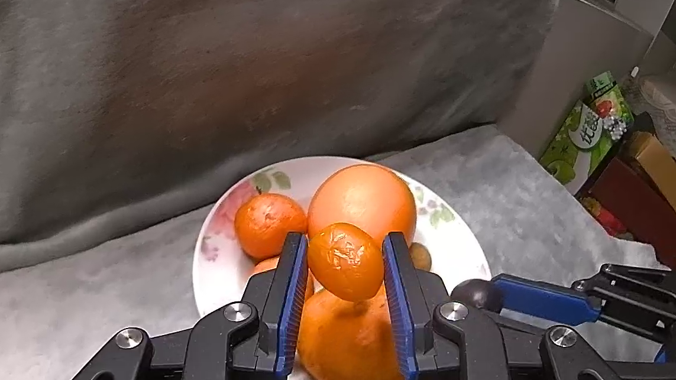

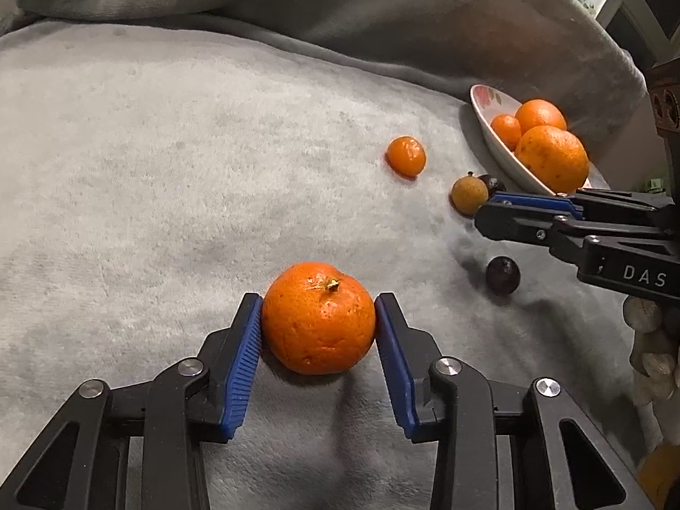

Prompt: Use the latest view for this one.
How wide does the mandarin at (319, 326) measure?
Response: ~37mm

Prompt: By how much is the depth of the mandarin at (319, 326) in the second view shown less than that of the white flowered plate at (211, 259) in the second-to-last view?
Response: 83mm

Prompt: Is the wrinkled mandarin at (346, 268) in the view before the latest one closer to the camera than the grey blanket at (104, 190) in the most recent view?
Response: Yes

